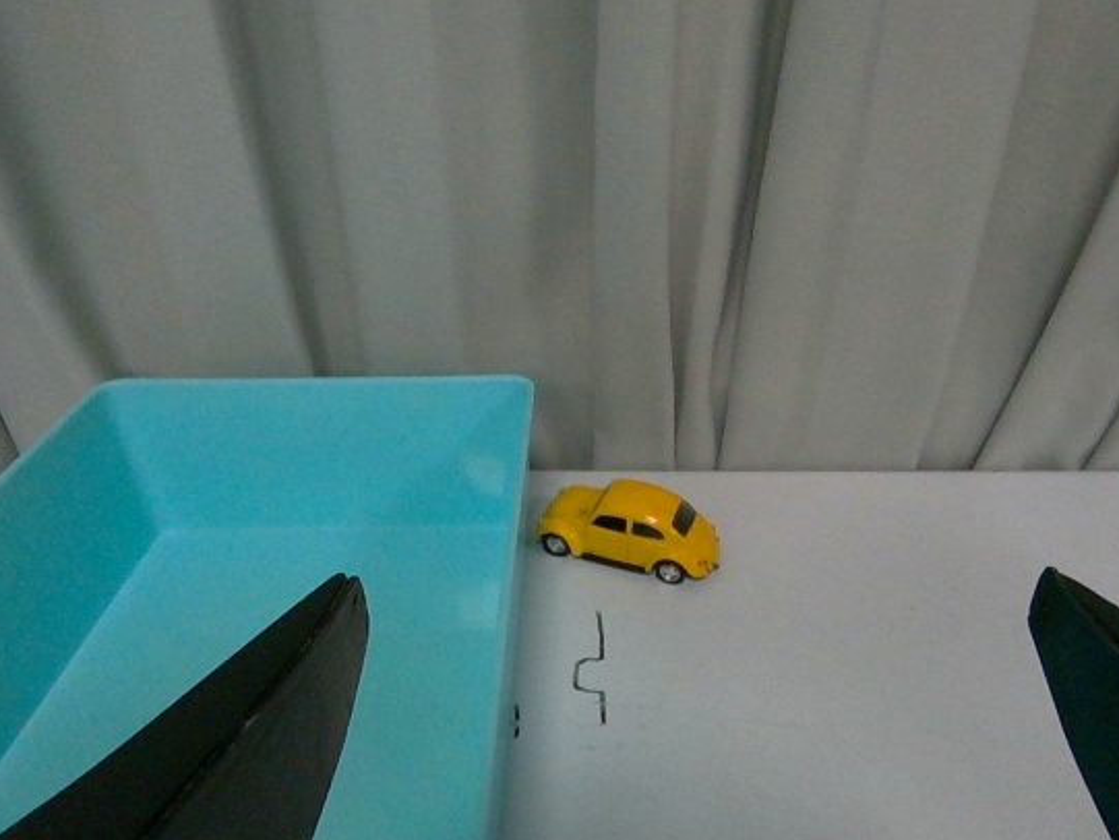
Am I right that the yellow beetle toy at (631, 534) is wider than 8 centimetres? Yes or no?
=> No.
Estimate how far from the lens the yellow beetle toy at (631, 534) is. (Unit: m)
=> 0.461 metres.
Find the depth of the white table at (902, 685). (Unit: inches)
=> 16.3 inches.
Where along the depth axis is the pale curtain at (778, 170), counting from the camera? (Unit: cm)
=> 43.2 centimetres.
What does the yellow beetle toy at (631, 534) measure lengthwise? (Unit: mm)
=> 101 millimetres.
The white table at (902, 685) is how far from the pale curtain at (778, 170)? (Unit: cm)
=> 27.1 centimetres.
